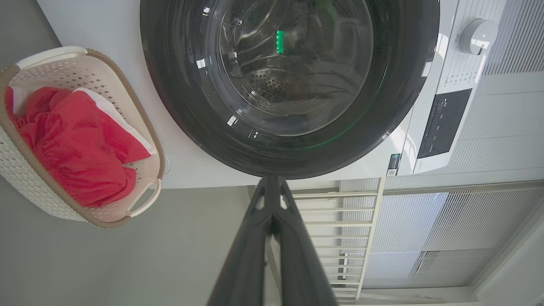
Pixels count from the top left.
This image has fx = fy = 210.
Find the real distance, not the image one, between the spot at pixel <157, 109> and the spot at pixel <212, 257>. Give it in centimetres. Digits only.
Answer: 88.6
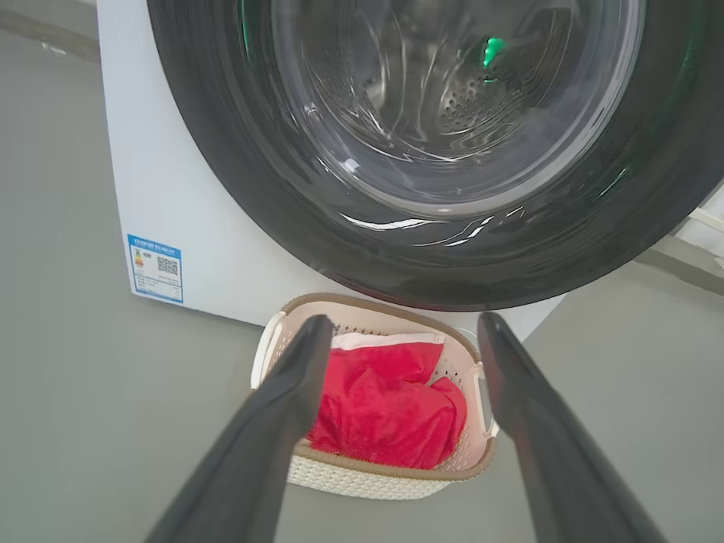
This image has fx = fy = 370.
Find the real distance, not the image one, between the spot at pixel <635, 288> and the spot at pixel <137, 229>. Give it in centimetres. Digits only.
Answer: 145.1
